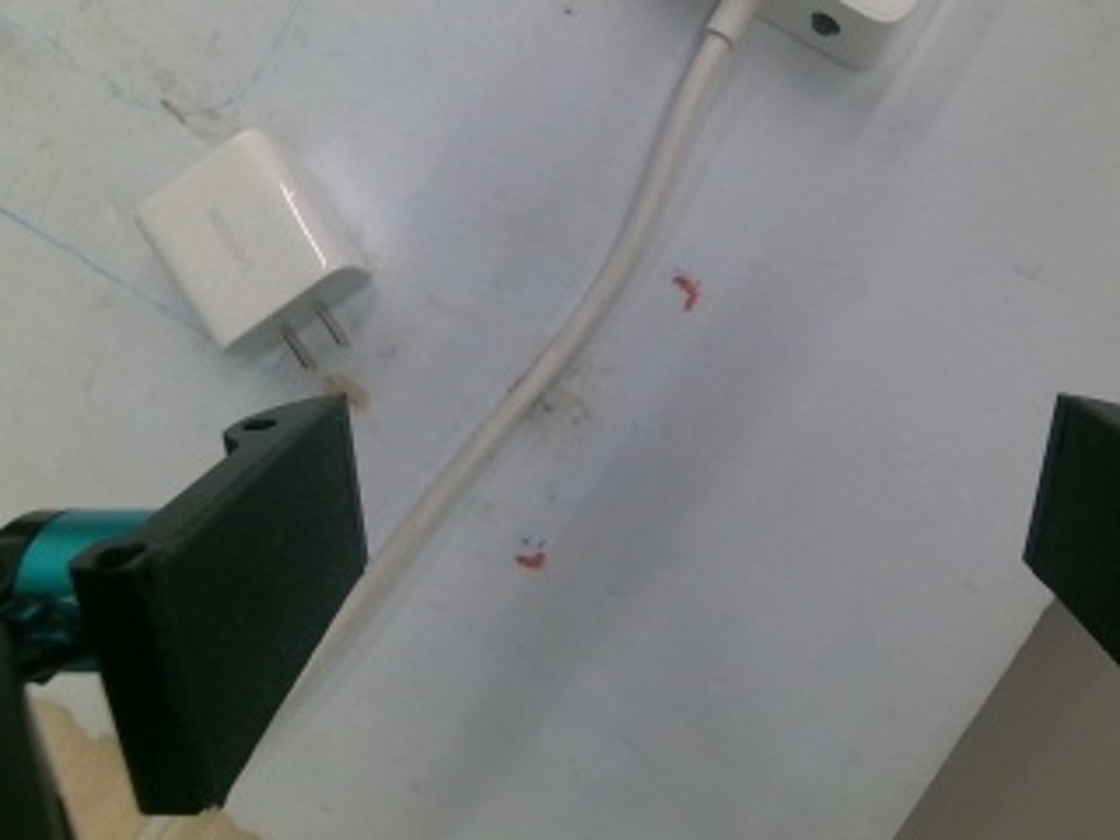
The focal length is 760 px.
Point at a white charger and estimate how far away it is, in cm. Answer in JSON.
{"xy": [264, 260], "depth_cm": 21.3}
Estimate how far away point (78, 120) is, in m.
0.243
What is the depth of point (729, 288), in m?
0.233
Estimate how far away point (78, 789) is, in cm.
25.2
